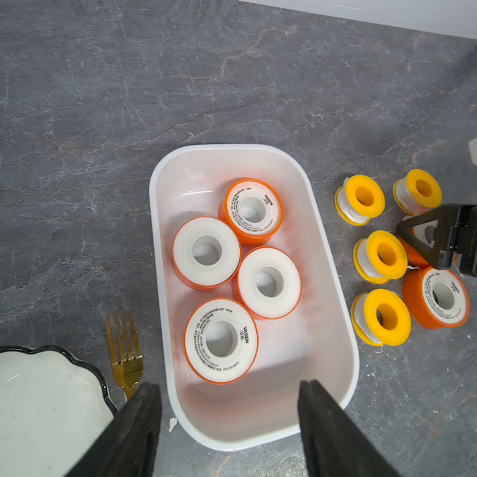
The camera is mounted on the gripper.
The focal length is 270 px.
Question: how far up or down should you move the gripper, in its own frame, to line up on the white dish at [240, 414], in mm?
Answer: down by 149

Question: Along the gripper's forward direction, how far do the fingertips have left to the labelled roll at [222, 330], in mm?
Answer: 131

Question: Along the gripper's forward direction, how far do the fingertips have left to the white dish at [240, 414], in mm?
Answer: 84

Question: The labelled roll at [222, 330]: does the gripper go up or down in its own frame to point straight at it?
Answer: down

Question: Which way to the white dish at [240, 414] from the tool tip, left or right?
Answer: right

